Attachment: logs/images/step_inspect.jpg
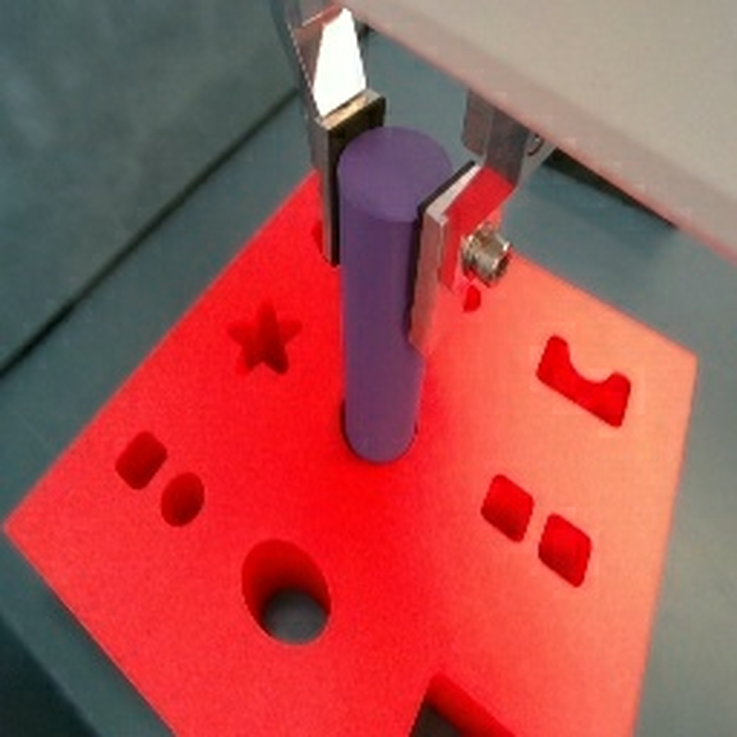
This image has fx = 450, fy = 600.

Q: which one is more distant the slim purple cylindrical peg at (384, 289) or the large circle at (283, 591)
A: large circle
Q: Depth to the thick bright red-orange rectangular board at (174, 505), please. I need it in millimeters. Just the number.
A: 194
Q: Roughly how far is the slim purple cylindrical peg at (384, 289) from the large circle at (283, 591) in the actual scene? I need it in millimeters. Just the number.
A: 136
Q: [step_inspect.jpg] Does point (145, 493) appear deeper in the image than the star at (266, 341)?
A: Nope
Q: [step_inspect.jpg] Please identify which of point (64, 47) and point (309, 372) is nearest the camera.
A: point (309, 372)
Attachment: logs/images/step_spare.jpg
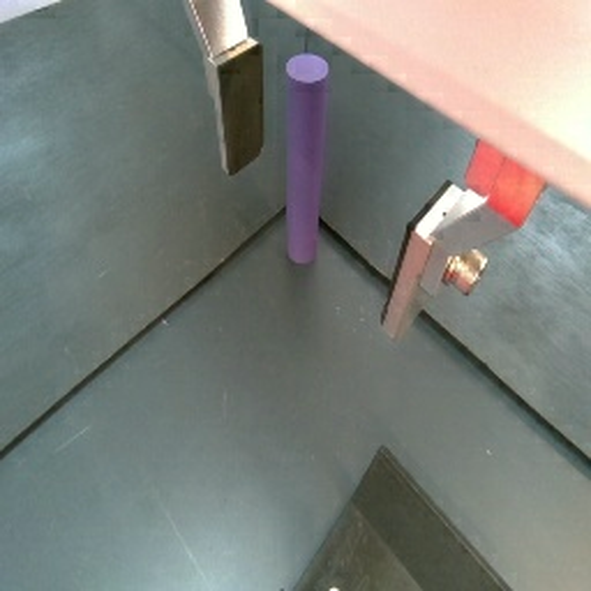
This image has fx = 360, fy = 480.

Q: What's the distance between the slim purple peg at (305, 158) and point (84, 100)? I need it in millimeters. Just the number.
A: 190
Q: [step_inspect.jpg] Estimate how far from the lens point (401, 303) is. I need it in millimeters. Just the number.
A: 139
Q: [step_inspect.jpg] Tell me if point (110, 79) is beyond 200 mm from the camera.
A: Yep
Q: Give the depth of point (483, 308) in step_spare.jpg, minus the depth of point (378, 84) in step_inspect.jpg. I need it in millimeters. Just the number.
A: -126
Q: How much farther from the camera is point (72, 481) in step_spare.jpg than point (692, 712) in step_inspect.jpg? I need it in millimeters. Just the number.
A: 79
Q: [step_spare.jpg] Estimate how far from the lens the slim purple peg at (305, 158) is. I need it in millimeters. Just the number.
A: 298
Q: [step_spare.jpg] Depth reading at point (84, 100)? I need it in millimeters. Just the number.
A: 301
